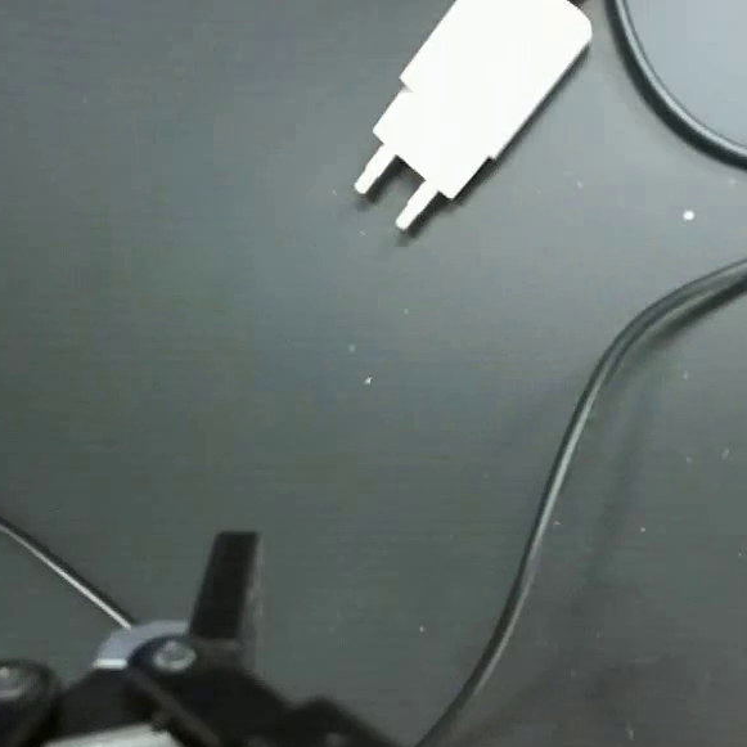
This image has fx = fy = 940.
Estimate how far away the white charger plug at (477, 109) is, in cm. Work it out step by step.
Real size ≈ 4.3 cm
Opposite edges: (413, 58), (512, 137)
Apparent size = sqrt((512 - 413)^2 + (137 - 58)^2) = 127 px
Distance = focal length * real size / apparent size = 940 * 4.3 / 127 = 31.8 cm
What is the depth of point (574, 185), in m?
0.316
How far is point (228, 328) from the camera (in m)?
0.359
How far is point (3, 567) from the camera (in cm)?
40.5
